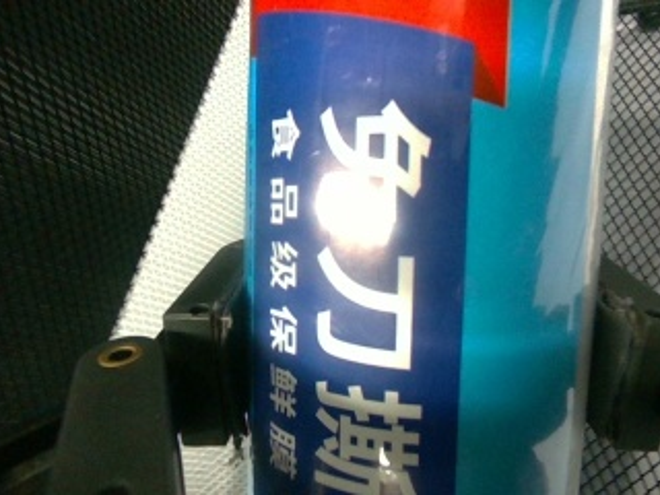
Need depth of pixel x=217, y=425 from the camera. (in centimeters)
7.6 cm
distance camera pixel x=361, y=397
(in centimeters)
6.4 cm
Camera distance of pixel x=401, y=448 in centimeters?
6.4 cm
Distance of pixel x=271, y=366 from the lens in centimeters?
7.1 cm
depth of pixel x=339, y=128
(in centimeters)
6.1 cm
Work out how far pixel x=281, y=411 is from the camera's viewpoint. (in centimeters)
7.0 cm
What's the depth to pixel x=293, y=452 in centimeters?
7.0 cm
